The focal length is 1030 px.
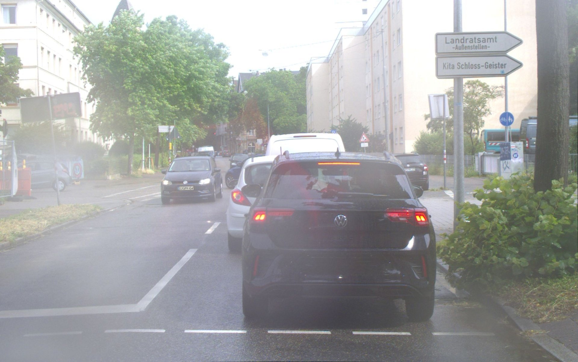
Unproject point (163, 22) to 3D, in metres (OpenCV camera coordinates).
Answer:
(-8.14, -10.08, 67.88)

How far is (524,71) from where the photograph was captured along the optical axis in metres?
16.6

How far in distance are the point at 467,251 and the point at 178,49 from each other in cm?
5583

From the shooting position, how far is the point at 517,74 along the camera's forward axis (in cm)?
1657

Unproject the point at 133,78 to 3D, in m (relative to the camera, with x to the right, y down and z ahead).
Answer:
(-9.80, -6.26, 65.74)

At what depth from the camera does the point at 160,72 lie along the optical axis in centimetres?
6534

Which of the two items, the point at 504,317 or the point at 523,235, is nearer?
the point at 504,317

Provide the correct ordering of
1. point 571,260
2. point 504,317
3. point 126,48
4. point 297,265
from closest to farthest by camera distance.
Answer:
point 297,265 < point 504,317 < point 571,260 < point 126,48

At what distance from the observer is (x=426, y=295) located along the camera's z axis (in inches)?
351

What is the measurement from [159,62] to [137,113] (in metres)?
4.04

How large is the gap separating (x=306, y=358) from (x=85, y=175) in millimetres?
48642

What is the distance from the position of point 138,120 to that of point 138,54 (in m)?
4.16

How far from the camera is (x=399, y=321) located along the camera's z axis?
8896 mm

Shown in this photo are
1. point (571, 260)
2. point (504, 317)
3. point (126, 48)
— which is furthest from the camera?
point (126, 48)

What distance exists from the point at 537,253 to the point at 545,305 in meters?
0.95

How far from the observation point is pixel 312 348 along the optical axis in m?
8.70

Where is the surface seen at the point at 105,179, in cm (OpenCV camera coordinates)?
(-1053, 11, 5975)

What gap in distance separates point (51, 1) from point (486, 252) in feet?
236

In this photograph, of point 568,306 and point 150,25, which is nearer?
point 568,306

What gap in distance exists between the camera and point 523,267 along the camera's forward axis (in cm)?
1044

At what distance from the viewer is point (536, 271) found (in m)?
10.4

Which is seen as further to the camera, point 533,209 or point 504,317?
point 533,209

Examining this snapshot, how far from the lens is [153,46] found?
65.3 m
